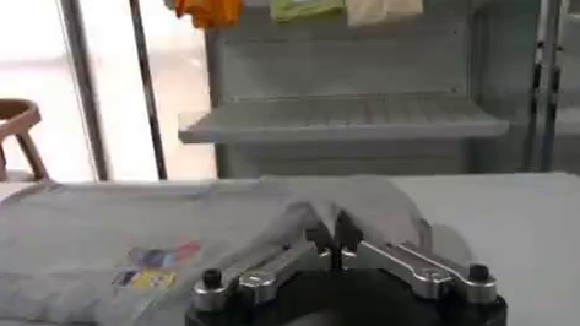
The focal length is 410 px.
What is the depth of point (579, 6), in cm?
130.9
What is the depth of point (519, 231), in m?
0.424
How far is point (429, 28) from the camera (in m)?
1.374
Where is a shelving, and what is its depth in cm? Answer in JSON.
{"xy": [419, 117], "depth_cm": 116.2}
